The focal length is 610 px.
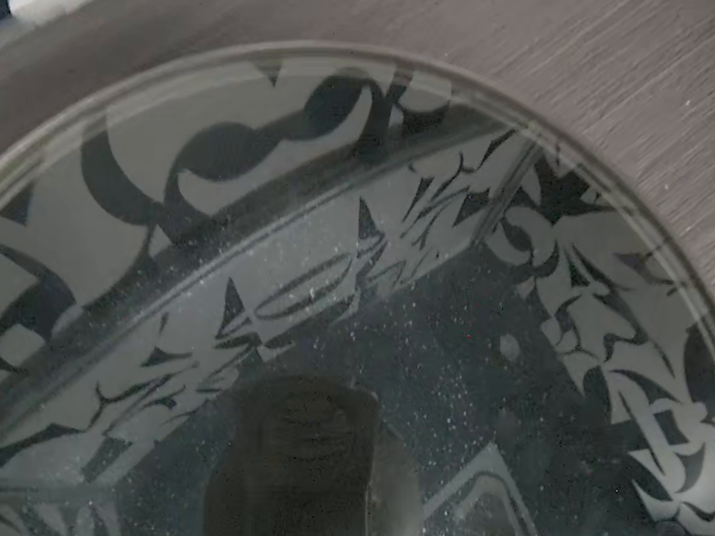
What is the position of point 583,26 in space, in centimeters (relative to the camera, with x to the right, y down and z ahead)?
(12.9, -12.7, 35.2)

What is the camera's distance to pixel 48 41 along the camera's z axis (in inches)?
13.42

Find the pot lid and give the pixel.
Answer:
(339, 238)

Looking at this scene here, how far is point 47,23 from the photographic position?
13.59 inches

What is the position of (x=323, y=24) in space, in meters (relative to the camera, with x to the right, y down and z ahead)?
(-0.018, -0.126, 0.349)

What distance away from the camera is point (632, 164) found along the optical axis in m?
0.33

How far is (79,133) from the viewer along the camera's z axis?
224 mm

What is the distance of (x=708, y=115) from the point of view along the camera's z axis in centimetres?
33.8

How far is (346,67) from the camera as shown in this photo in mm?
233

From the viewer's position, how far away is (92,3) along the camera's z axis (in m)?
0.35

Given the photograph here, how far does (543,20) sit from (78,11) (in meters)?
0.26

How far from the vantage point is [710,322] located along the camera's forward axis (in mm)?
207
